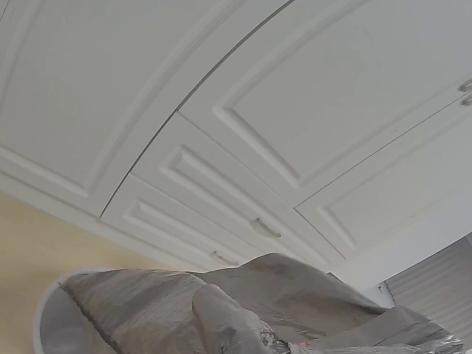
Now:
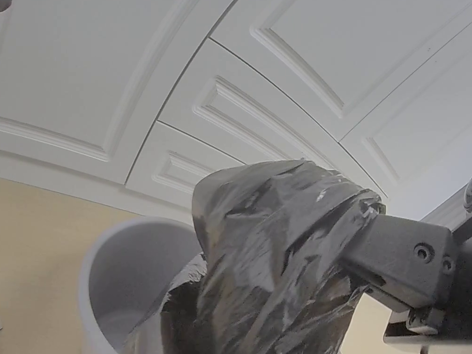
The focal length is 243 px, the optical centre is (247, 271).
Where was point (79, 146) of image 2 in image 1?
[65, 181]
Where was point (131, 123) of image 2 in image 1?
[108, 172]
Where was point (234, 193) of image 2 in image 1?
moved
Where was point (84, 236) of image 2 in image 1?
[58, 256]
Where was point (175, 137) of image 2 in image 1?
[144, 188]
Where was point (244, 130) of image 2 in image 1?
[205, 190]
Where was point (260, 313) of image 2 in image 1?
moved
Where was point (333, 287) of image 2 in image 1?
moved
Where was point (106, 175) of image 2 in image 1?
[85, 207]
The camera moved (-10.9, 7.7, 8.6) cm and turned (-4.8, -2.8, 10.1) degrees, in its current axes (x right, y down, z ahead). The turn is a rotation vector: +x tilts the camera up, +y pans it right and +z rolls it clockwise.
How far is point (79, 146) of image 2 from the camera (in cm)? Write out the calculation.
Same point in image 1: (65, 181)
Lens distortion: too large to triangulate
Estimated depth: about 40.1 cm
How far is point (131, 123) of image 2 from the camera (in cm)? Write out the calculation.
Same point in image 1: (108, 172)
Lens distortion: too large to triangulate
Estimated depth: about 40.2 cm
